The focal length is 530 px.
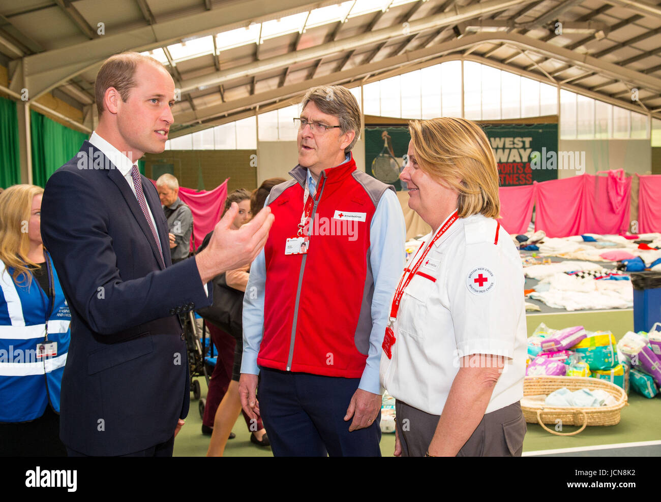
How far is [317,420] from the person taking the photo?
5.74ft

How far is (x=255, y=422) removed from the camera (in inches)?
83.8

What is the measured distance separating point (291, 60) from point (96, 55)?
19.1ft

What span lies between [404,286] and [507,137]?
20.0 m

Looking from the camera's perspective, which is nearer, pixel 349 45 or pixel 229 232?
pixel 229 232

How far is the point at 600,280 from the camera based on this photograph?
932 centimetres

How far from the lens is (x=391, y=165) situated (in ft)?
61.1

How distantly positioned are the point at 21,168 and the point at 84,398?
8474mm

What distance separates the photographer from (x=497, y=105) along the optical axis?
797 inches

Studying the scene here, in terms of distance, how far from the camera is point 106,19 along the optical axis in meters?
7.53

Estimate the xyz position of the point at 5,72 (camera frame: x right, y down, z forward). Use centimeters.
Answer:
(-496, -272, 804)

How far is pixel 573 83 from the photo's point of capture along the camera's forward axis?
2080 cm

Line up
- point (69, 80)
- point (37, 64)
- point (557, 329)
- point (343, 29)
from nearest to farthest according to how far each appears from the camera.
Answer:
1. point (557, 329)
2. point (37, 64)
3. point (69, 80)
4. point (343, 29)

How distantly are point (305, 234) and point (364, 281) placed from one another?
259 mm

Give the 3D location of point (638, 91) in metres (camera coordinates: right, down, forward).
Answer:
(11.70, -6.07, 20.00)

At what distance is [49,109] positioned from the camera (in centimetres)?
938

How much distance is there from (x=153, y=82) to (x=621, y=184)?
16824mm

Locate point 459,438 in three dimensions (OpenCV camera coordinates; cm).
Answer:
(31, 45, 128)

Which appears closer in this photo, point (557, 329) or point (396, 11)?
point (557, 329)

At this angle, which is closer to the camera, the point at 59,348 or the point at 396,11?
the point at 59,348

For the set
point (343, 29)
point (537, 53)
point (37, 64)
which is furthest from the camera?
point (537, 53)

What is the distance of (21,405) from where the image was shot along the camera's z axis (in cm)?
212

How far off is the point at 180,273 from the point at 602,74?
2175 cm
